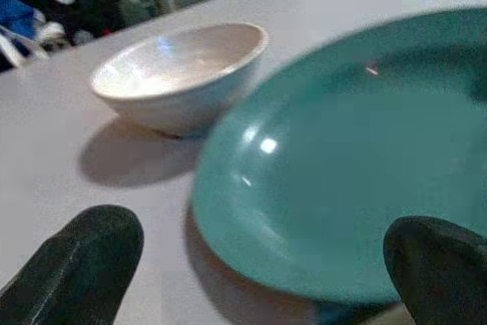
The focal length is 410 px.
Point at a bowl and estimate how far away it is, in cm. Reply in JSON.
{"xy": [170, 79], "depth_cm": 40.0}
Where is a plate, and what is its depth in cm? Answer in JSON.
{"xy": [296, 166], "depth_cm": 25.8}
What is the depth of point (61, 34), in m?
0.838
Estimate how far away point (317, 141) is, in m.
0.272
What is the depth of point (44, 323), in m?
0.061
